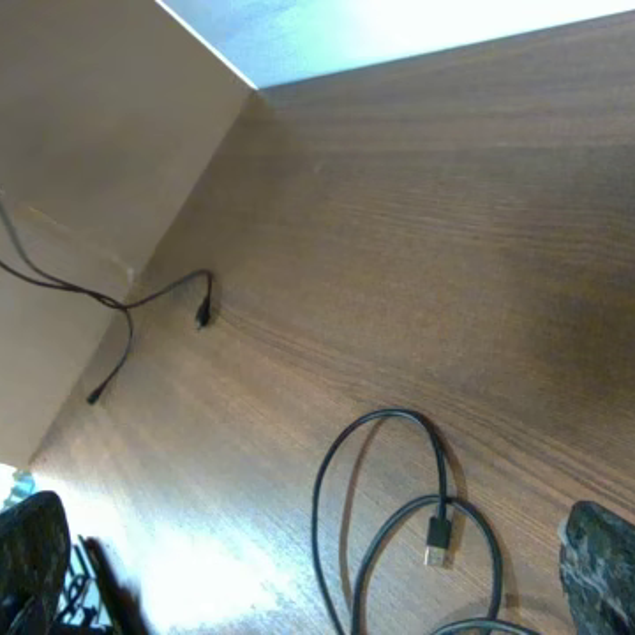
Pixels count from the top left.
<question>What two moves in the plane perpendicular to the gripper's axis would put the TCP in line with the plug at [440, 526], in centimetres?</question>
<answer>The gripper should go 8.2 centimetres to the right and 22.5 centimetres down.</answer>
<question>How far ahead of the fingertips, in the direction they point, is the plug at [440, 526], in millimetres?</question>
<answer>228 millimetres ahead.</answer>
